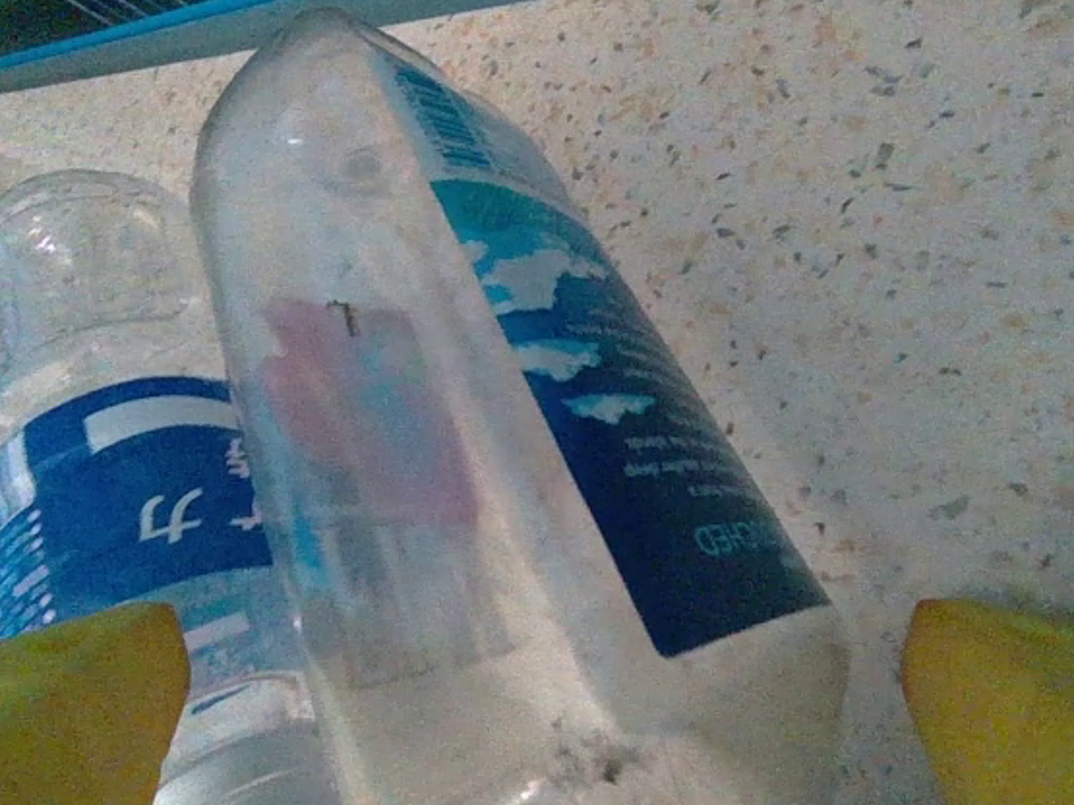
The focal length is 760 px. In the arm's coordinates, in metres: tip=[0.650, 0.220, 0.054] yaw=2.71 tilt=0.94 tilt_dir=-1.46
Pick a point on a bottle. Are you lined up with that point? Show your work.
Bottle: at (113, 492)
Where the gripper would land, going straight down: (667, 630)
Gap right in the picture ≈ -0.072 m
Gap up in the picture ≈ 0.022 m
Picture right, in the arm's axes = (cos(yaw), sin(yaw)) = (cos(2.71), sin(2.71)) = (-0.908, 0.418)
Picture up, in the arm's axes = (-sin(yaw), cos(yaw)) = (-0.418, -0.908)
Move = gap right × picture right + gap up × picture up = -0.072 × (-0.908, 0.418) + 0.022 × (-0.418, -0.908) = (0.056, -0.050) m
Goal = tip + move = (0.650, 0.220) + (0.056, -0.050) = (0.706, 0.170) m
Length of the move = √(0.056² + (-0.050)²) = 0.075 m
Lined up (within 0.02 m)? 0.075 ≥ 0.02, so no
